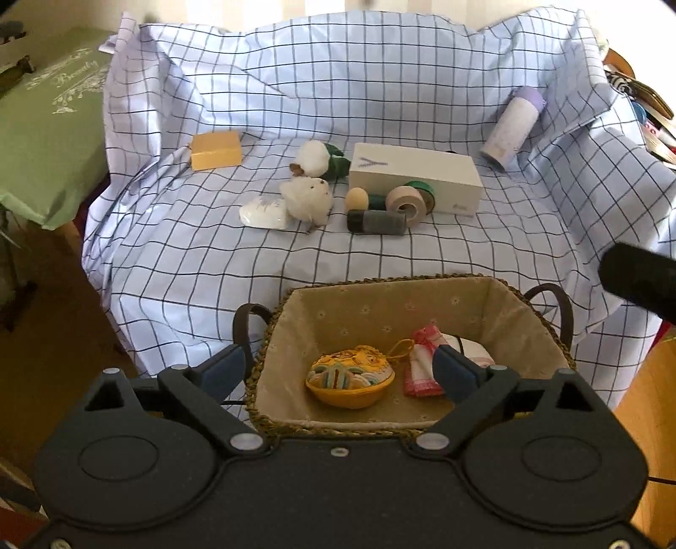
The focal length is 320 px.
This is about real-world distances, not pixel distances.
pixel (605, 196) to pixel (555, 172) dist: 13.2 cm
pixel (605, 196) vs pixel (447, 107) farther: Pixel (447, 107)
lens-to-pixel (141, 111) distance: 36.9 cm
